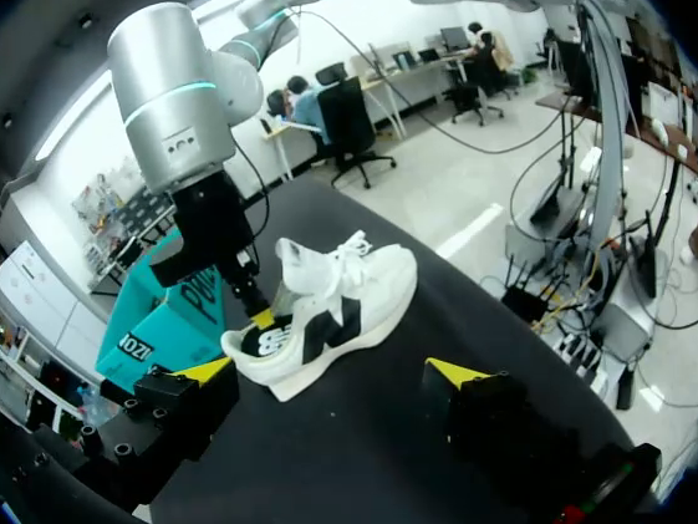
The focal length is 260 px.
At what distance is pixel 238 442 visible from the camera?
0.29 m

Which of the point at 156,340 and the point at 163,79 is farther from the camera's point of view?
the point at 156,340

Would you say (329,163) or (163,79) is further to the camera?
(329,163)

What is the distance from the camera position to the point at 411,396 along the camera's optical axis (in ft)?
0.90

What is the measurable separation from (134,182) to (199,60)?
2.92 metres

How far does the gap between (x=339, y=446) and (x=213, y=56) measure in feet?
1.52

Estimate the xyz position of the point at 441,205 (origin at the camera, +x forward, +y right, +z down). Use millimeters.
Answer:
(1735, 647, -389)

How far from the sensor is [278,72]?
7.998 feet

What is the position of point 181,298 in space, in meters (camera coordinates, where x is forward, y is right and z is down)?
(0.396, -0.297, 0.065)

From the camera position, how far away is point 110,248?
7.791ft

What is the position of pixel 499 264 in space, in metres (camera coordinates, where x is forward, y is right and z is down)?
(1.069, 0.694, 0.011)

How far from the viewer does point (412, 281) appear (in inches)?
14.07

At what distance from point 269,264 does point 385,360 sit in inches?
14.66

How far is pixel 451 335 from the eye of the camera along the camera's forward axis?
309 millimetres

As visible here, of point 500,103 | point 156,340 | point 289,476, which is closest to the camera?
point 289,476

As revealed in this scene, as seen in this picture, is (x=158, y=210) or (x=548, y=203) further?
(x=158, y=210)

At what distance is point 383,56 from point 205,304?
3.78 m

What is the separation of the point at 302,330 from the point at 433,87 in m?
4.33

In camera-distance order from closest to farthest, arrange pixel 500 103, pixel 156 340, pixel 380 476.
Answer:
pixel 380 476 < pixel 156 340 < pixel 500 103

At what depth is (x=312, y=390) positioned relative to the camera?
1.067ft

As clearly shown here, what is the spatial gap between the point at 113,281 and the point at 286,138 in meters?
3.21

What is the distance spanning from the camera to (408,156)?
8.056ft

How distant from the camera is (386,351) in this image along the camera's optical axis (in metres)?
0.33
